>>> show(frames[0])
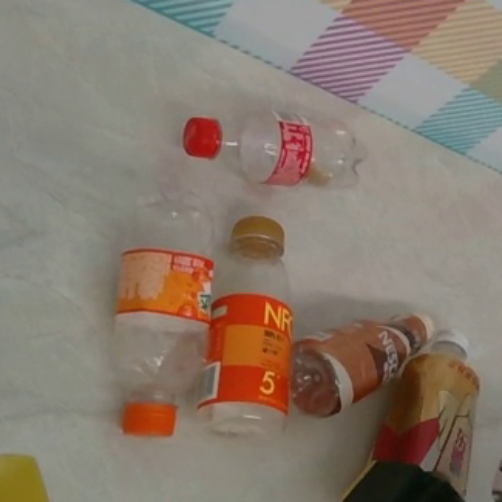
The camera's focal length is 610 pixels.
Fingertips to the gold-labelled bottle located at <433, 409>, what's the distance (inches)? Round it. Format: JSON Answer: {"estimate_in": 15}
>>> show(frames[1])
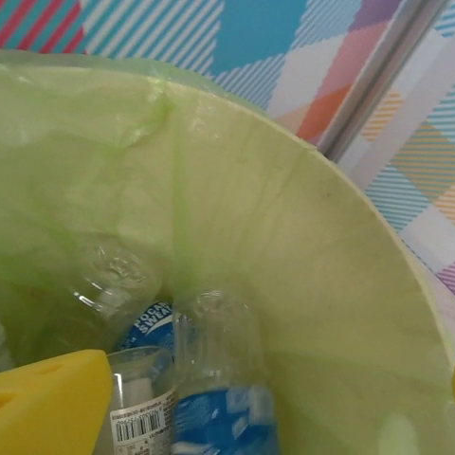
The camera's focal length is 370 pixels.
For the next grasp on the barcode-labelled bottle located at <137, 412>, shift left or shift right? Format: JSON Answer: {"estimate": "left"}
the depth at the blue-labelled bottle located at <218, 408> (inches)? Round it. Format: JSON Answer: {"estimate_in": 9}
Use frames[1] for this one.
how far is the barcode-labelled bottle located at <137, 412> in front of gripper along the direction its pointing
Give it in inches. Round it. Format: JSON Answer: {"estimate_in": 3}
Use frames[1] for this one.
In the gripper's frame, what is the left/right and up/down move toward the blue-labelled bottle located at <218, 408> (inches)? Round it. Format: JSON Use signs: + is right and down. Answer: {"right_in": -1, "down_in": 5}
